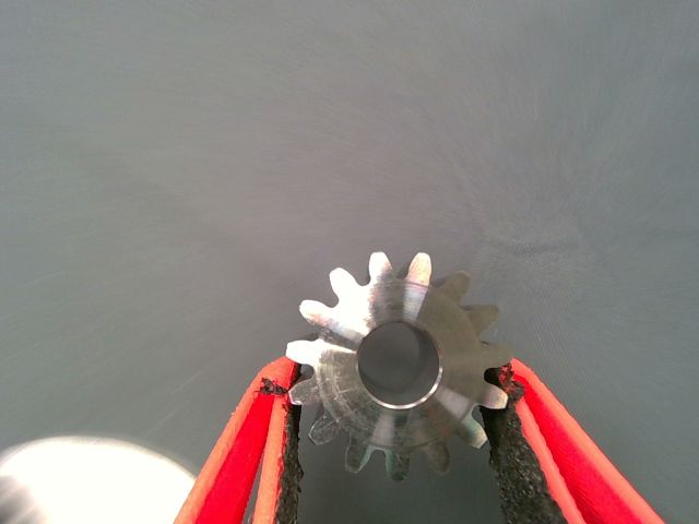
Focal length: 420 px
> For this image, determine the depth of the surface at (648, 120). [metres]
Around 0.160 m.
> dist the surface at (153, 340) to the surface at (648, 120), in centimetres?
It comes to 20.0 cm.
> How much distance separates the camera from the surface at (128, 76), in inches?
Roughly 5.9 in from the viewpoint.
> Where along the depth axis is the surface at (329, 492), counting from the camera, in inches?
Roughly 5.7 in from the viewpoint.
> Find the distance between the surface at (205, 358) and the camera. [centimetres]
Roughly 14.4 cm from the viewpoint.
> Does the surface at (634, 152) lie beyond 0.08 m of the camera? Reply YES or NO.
YES
